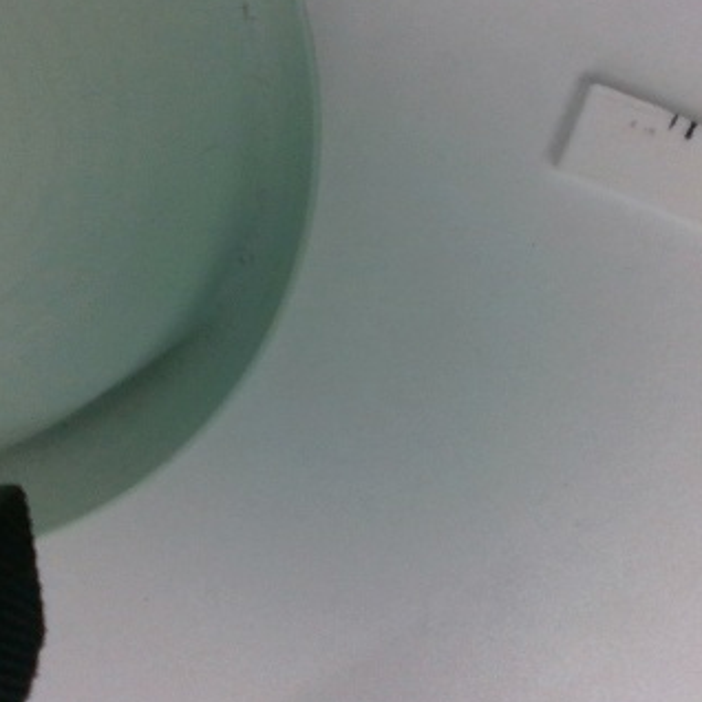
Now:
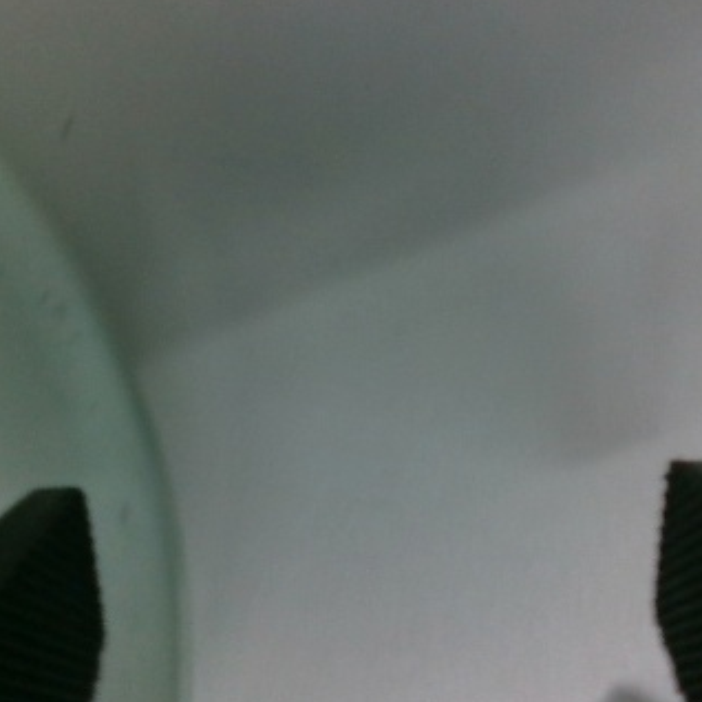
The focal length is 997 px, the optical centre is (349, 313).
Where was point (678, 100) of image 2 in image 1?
out of view
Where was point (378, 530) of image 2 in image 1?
[434, 75]
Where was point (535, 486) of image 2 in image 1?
[534, 22]
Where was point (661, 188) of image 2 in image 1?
out of view
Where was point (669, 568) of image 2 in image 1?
on the gripper
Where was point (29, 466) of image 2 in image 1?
[189, 72]
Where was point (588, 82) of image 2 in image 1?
out of view
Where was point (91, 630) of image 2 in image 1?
on the gripper
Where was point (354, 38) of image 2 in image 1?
out of view
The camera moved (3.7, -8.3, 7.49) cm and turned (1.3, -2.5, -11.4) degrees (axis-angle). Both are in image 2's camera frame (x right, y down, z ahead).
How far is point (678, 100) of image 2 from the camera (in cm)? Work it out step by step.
Same point in image 1: out of view, so can't triangulate
Estimated depth ≈ 15.6 cm
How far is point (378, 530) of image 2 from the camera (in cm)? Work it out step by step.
Same point in image 1: (434, 75)
Lens distortion: small
Without the rotation = (434, 75) rotated by (-1.3, 2.5, 11.4) degrees = (520, 123)
Parallax in y = 123 − 530 = -407 px
Pixels from centre = 123 − 313 = -190 px
Depth = (focal length × move down − pixels from centre × move ahead) / parallax = (997 × (-8.3) − (-190) × 7.49) / (-407) = (-8275.1 − (-1423.1)) / (-407) = -6852 / (-407) = 16.8 cm
